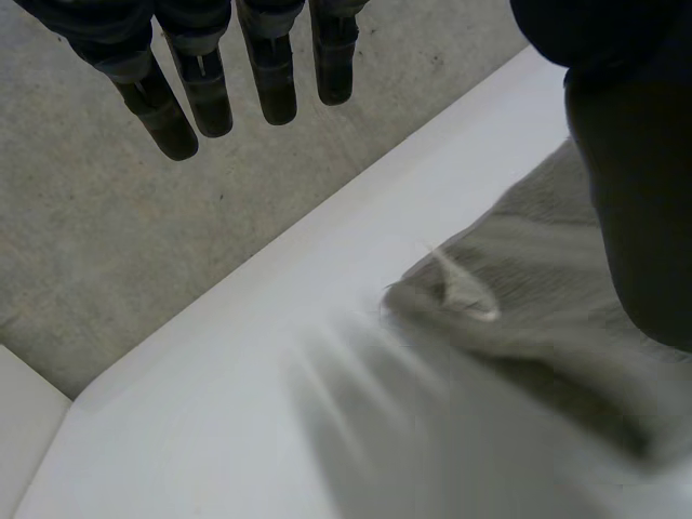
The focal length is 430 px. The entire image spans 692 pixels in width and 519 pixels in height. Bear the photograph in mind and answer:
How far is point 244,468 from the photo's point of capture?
258 millimetres

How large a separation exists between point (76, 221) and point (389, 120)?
49.5 cm

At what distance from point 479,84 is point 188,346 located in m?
0.625

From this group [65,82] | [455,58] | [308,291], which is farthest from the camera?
[455,58]

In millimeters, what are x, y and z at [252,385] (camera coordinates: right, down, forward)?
(-75, 97, 335)

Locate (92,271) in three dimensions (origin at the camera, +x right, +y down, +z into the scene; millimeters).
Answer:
(-363, 13, 601)

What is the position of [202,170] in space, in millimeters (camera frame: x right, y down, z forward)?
(-212, -137, 623)

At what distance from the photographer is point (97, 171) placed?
0.576m

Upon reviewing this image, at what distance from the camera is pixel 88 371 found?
624mm

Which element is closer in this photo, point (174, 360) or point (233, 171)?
point (174, 360)

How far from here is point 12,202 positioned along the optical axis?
0.551 metres

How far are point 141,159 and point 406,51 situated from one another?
17.48 inches

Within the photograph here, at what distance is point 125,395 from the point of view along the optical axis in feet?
1.611

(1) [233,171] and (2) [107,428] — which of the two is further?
(1) [233,171]

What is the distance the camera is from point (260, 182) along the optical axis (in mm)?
654

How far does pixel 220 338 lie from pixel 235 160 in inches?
11.65

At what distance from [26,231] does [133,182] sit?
0.151 meters

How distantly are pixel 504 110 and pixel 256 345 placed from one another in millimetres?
413

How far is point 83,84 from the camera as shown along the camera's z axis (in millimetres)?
550

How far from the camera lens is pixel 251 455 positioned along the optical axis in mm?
263

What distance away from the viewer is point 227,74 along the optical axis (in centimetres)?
60.4

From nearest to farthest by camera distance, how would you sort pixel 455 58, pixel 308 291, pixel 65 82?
pixel 308 291, pixel 65 82, pixel 455 58
